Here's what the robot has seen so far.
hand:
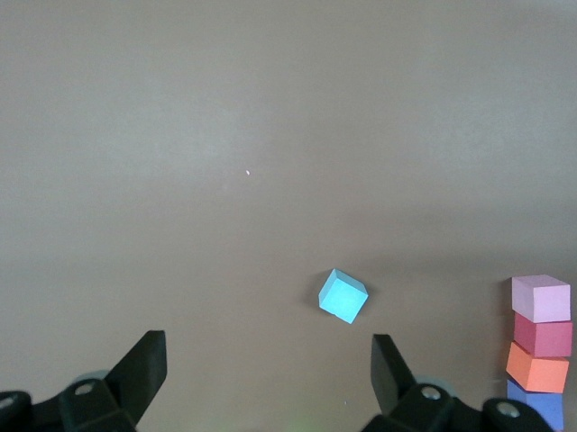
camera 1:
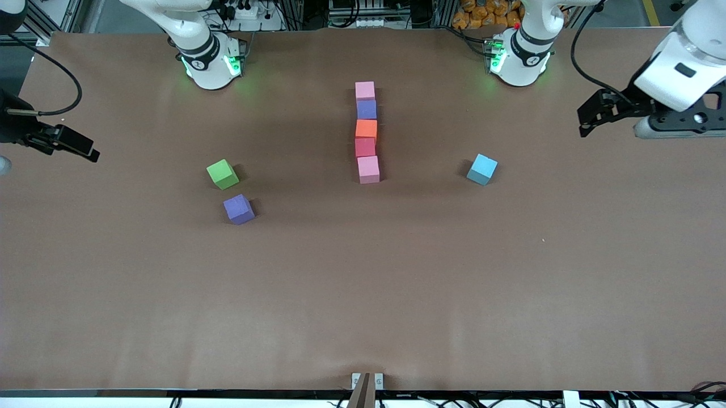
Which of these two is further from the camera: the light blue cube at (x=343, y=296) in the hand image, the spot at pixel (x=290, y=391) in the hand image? the spot at pixel (x=290, y=391) in the hand image
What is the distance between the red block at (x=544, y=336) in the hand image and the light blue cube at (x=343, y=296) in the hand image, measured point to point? approximately 343 millimetres
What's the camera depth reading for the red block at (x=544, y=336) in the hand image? approximately 578 millimetres
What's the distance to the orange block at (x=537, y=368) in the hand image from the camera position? approximately 589 millimetres
